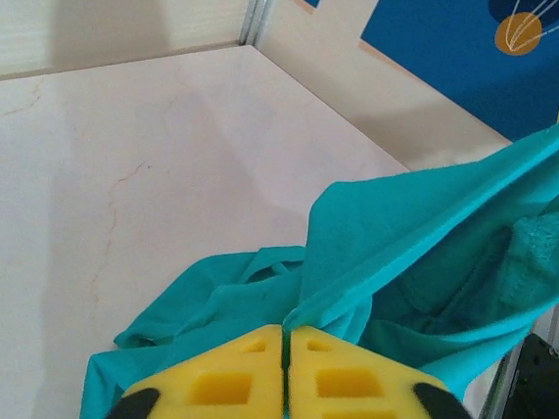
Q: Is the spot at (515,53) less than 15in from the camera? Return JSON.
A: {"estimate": false}
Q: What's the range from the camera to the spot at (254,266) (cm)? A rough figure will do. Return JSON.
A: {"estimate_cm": 42}
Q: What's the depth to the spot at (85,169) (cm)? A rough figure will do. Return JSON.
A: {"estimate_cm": 46}
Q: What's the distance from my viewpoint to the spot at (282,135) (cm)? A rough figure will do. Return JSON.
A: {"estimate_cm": 64}
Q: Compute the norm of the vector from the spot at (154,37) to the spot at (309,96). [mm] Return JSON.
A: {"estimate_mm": 306}
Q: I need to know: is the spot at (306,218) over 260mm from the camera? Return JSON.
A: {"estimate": true}
